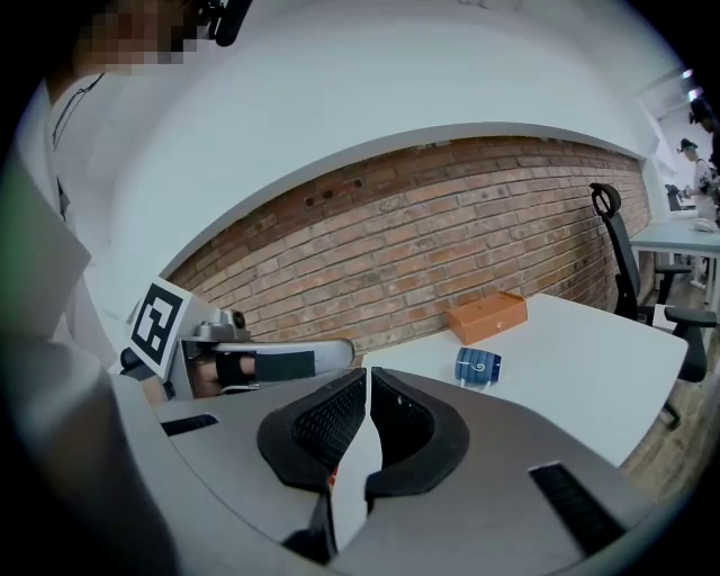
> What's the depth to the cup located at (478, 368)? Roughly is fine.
About 29 cm.
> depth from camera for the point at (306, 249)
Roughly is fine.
About 62 cm.
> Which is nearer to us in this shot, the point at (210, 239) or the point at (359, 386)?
The point at (359, 386).
